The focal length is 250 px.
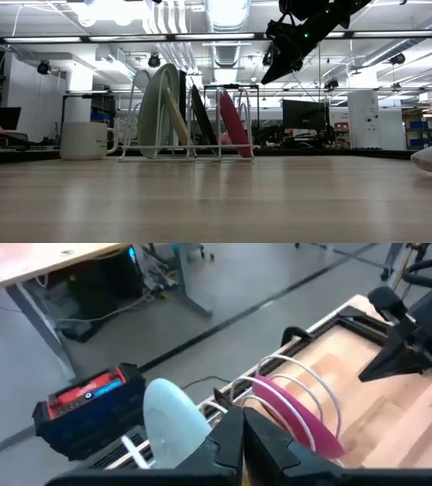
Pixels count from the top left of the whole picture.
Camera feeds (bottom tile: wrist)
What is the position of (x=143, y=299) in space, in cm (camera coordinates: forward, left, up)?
(245.6, 69.9, 62.7)

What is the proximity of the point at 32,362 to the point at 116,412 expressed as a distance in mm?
1151

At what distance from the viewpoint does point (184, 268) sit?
2.175m

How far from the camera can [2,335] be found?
2.238 meters

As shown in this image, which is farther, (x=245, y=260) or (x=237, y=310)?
(x=245, y=260)

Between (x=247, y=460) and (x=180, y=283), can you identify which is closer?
(x=247, y=460)

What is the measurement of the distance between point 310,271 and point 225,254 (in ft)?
3.288

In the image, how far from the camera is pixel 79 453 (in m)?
1.323

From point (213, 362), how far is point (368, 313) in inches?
47.27

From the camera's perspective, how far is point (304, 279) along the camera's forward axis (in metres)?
2.518

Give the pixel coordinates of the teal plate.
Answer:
[172, 419]

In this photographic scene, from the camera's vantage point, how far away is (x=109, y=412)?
128.7 cm

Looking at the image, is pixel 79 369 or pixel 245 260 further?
pixel 245 260

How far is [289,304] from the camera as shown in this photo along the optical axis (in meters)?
2.240

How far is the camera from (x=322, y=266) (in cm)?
266.6

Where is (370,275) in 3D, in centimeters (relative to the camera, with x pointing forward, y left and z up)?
(247.8, -154.1, 88.3)

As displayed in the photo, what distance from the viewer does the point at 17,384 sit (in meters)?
1.818

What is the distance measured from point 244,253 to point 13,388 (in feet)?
8.619
